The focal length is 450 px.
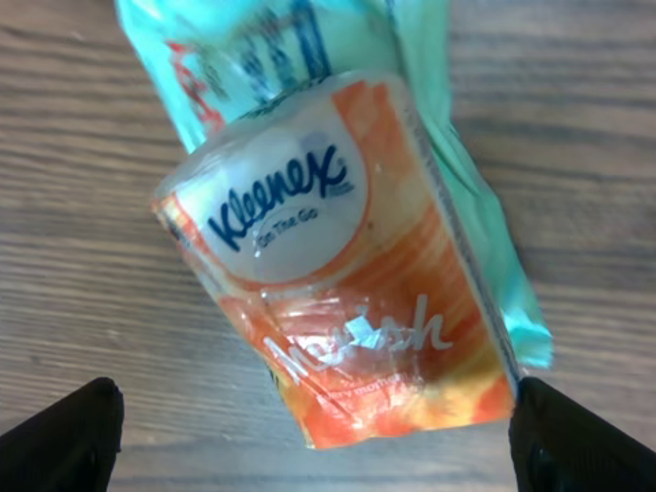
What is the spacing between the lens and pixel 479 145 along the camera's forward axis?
12.2 centimetres

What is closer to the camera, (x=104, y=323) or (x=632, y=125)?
(x=632, y=125)

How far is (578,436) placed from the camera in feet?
0.225

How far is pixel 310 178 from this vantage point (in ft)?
0.244

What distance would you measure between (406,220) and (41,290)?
13.9cm

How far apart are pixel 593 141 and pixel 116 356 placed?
169 millimetres

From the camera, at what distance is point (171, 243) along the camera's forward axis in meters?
0.141

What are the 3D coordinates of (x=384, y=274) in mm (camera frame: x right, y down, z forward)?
(10, 5, 80)

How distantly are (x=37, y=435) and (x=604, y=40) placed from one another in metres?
0.145

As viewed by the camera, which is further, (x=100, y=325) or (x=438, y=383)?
(x=100, y=325)

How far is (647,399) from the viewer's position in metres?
0.148

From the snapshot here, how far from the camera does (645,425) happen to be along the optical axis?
152 millimetres

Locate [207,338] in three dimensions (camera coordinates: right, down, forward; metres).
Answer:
(-0.043, 0.032, 0.154)

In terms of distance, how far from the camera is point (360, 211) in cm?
7.6

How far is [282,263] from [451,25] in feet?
0.254

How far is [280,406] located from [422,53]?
0.125 m

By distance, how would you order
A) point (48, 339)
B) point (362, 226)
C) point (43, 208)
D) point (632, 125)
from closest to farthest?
point (362, 226), point (632, 125), point (43, 208), point (48, 339)

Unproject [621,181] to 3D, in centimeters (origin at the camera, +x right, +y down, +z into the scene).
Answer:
(7.9, -1.8, 12.3)

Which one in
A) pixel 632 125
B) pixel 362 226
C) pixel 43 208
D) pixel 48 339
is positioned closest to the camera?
pixel 362 226

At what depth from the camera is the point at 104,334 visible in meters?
0.157

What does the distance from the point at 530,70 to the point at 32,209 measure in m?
0.155

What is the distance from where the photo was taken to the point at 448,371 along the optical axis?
0.087 m

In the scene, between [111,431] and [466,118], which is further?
[466,118]
